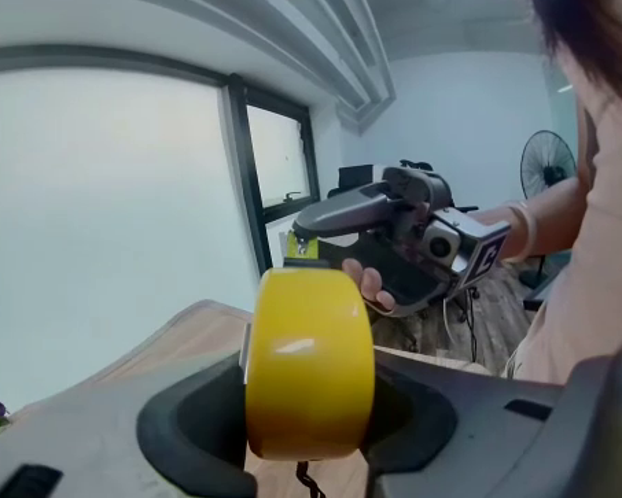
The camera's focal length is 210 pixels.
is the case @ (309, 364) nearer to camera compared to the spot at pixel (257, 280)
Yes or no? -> Yes
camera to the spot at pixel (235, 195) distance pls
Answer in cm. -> 117.0 cm
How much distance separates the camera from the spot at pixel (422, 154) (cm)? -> 223.0 cm
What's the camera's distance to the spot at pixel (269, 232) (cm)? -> 140.5 cm
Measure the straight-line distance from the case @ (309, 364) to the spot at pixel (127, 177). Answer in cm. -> 98.5 cm
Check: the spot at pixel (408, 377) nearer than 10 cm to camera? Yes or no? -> Yes
